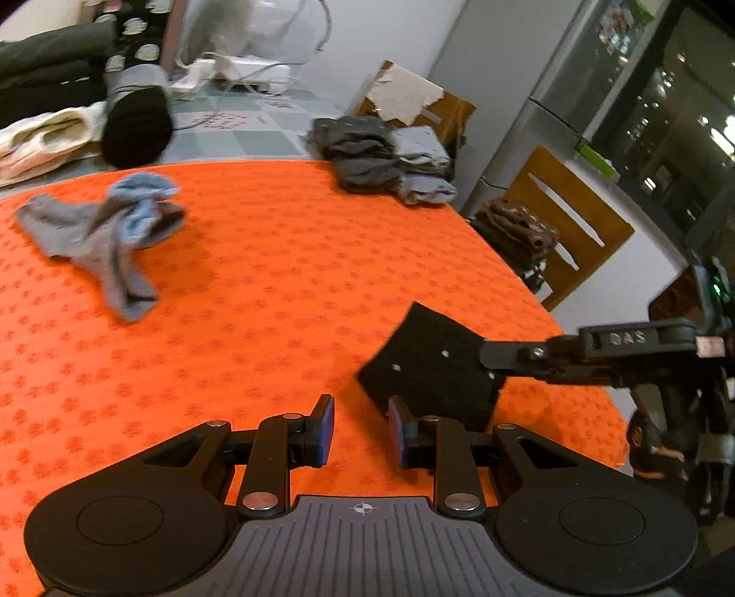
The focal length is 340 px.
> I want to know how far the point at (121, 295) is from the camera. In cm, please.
About 20.7 centimetres.
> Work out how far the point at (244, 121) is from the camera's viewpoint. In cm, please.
About 52.0 centimetres.
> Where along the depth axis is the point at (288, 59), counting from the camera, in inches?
About 25.2 inches.
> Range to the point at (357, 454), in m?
About 0.229 metres.
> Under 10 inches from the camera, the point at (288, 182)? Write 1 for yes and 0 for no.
0
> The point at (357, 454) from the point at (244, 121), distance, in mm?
About 574 millimetres.
